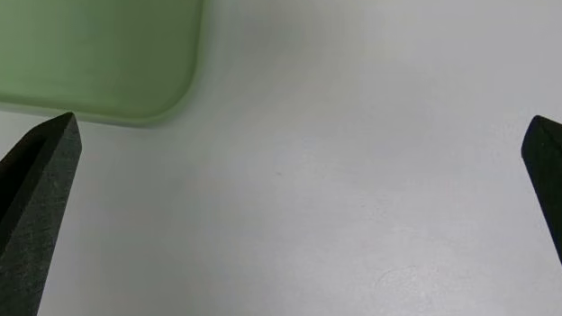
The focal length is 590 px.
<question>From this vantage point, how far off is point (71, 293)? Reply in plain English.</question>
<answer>The camera is 33.2 cm from point (71, 293).</answer>
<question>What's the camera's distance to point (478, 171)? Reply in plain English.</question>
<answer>Around 32.0 cm.</answer>
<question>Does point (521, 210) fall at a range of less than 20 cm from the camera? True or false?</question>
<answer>False.</answer>
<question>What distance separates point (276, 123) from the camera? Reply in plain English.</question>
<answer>The camera is 32.1 cm from point (276, 123).</answer>
